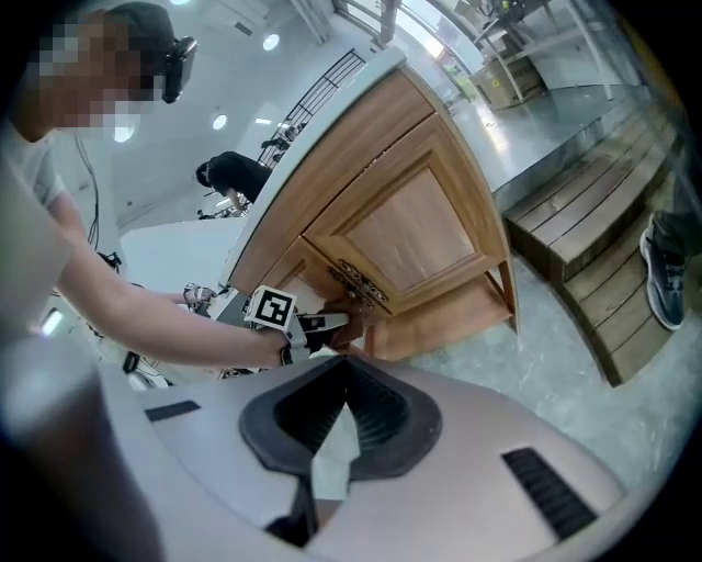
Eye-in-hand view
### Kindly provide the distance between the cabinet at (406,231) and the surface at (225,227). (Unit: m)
approx. 5.32 m

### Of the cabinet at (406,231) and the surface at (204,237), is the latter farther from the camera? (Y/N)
Y

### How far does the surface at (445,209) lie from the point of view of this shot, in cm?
approx. 21 cm

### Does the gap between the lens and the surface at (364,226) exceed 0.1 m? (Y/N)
Y

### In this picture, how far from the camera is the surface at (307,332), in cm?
approx. 29 cm

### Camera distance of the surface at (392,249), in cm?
approx. 27 cm

